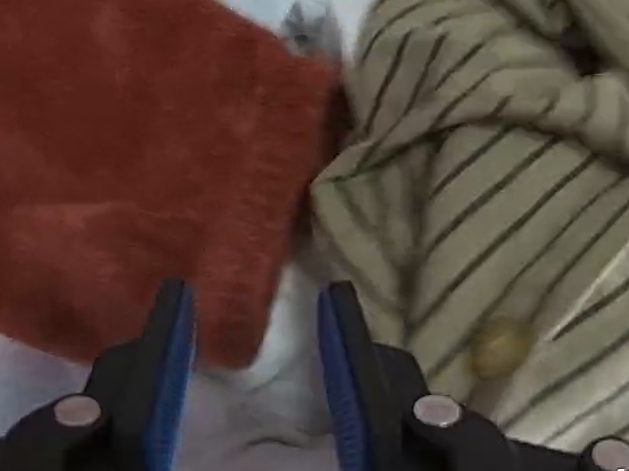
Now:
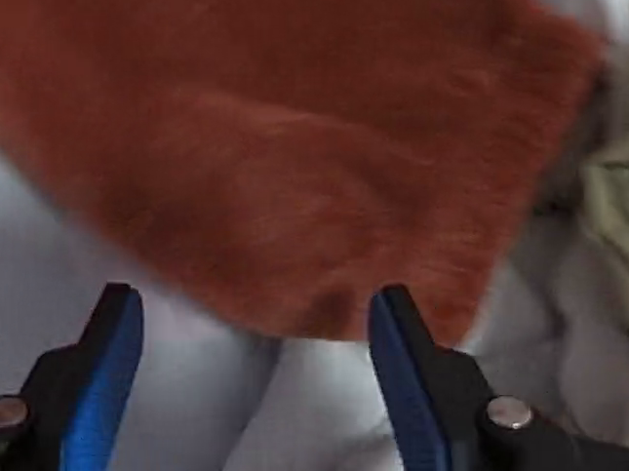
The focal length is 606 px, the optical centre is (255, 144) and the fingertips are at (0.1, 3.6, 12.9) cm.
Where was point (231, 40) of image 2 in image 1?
[46, 160]
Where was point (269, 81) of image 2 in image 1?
[78, 184]
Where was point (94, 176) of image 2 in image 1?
out of view
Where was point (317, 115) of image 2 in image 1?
[115, 201]
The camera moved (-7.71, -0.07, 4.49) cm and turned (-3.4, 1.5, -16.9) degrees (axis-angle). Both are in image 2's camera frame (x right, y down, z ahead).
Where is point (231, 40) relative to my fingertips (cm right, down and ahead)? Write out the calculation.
In image 1: (46, 160)
Lens distortion: small
Corrected for the turn = (46, 160) rotated by (3.4, -1.5, 16.9) degrees = (37, 60)
Shift in x = 37 − 231 = -194 px
Pixels from centre = 37 − 255 = -218 px
Depth = (focal length × move right − pixels from centre × move ahead) ÷ shift = (606 × (-7.71) − (-218) × 4.49) ÷ (-194) = (-4672.26 − (-978.82)) ÷ (-194) = -3693.44 ÷ (-194) = 19.0 cm
Right of the camera = (x − centre x) × depth ÷ focal length = (231 − 255) × 19.0 ÷ 606 = -0.8 cm
Down from the camera = (y − centre y) × depth ÷ focal length = (40 − 144) × 19.0 ÷ 606 = -3.3 cm
Offset = (right, down, depth) − fingertips = (-0.8, -3.3, 19.0) − (0.1, 3.6, 12.9) = (-0.9, -6.9, 6.1) cm
Between the fingers? no
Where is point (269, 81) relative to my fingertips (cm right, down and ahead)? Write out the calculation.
In image 1: (78, 184)
Lens distortion: small
Corrected for the turn = (78, 184) rotated by (3.4, -1.5, 16.9) degrees = (62, 93)
Shift in x = 62 − 269 = -207 px
Pixels from centre = 62 − 255 = -193 px
Depth = (focal length × move right − pixels from centre × move ahead) ÷ shift = (606 × (-7.71) − (-193) × 4.49) ÷ (-207) = (-4672.26 − (-866.57)) ÷ (-207) = -3805.69 ÷ (-207) = 18.4 cm
Right of the camera = (x − centre x) × depth ÷ focal length = (269 − 255) × 18.4 ÷ 606 = 0.4 cm
Down from the camera = (y − centre y) × depth ÷ focal length = (81 − 144) × 18.4 ÷ 606 = -1.9 cm
Offset = (right, down, depth) − fingertips = (0.4, -1.9, 18.4) − (0.1, 3.6, 12.9) = (0.3, -5.5, 5.5) cm
Between the fingers? no
